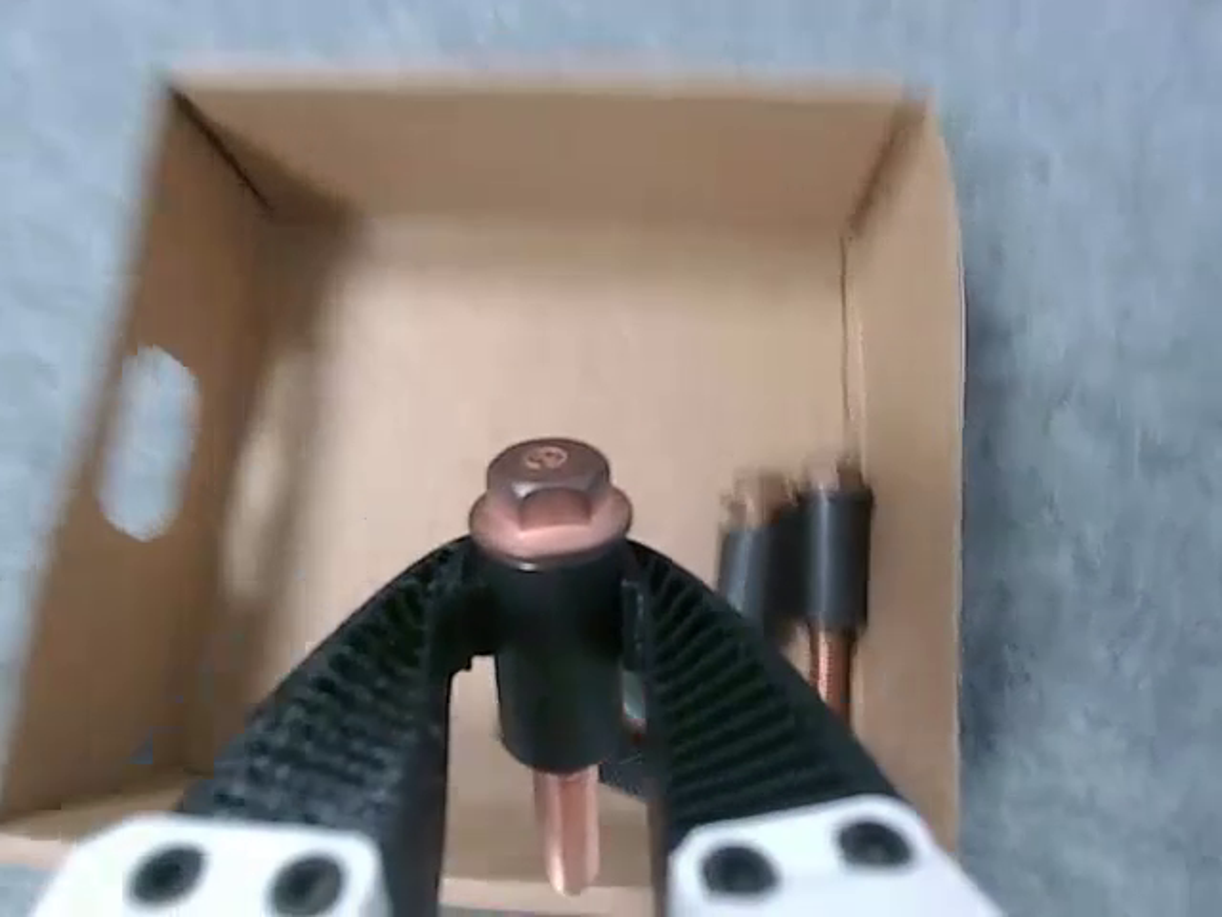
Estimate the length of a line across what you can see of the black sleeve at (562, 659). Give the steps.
True span ~ 1.8 cm
Opposite edges: (495, 662), (621, 657)
Span in pixels = sqrt((621 - 495)**2 + (662 - 657)**2) = 126 px
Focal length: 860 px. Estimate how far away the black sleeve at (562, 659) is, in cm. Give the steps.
Depth = focal length * true span / span in pixels = 860 * 1.8 / 126 = 12.3 cm
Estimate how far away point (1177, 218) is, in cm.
24.3
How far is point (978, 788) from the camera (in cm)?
21.8
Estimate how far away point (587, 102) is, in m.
0.215
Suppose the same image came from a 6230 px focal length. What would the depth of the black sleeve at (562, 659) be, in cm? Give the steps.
Depth = focal length * true span / span in pixels = 6230 * 1.8 / 126 = 89.0 cm
